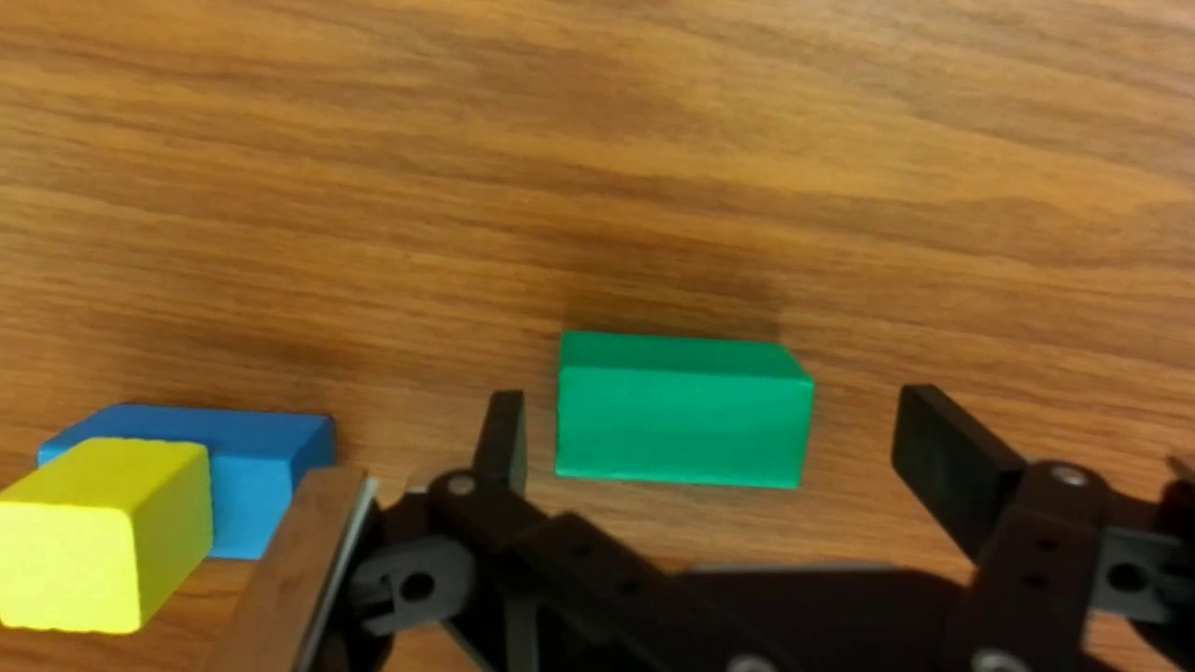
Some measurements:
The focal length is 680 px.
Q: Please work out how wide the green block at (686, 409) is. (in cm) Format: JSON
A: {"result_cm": 3.7}
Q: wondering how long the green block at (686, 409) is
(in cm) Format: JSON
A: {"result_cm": 5.8}
